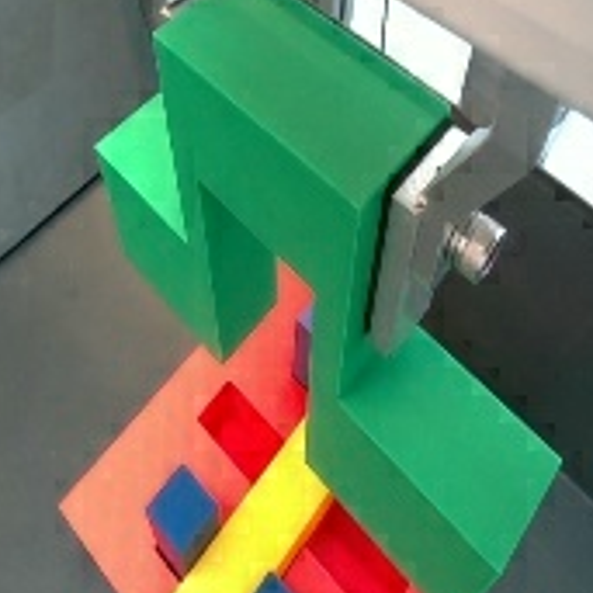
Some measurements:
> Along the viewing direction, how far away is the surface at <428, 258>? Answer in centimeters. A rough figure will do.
11 cm, roughly.
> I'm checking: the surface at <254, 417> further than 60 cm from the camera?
nope
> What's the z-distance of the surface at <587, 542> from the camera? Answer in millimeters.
I'd estimate 417 mm.
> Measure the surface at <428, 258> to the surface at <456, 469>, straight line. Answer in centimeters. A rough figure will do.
5 cm or so.
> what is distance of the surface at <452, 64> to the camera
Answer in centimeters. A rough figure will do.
Maybe 60 cm.
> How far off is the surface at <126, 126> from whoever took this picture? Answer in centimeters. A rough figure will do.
The surface at <126, 126> sits about 20 cm away.
